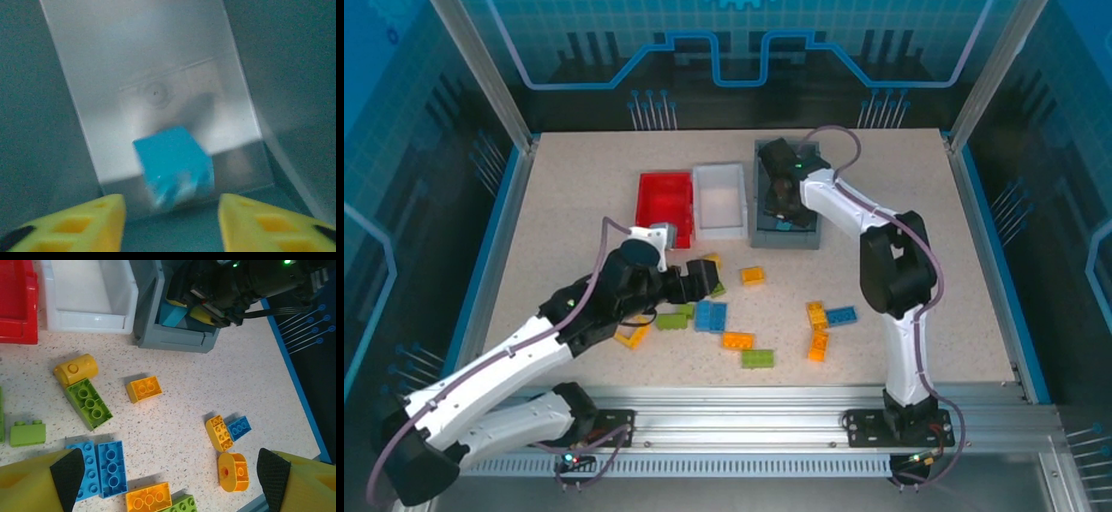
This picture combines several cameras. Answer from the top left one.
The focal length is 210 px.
The blurred blue lego located at x=174, y=165 is located 1.0 in from the end effector's fingertips.
